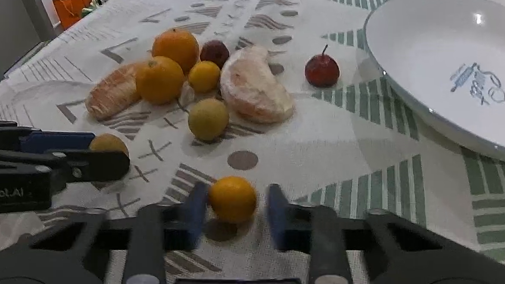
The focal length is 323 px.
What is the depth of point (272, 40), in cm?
29.0
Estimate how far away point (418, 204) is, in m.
0.148
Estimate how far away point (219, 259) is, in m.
0.147
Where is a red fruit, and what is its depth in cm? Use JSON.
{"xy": [322, 70], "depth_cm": 22.6}
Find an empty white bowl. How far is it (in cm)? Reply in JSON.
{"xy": [423, 36], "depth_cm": 24.1}
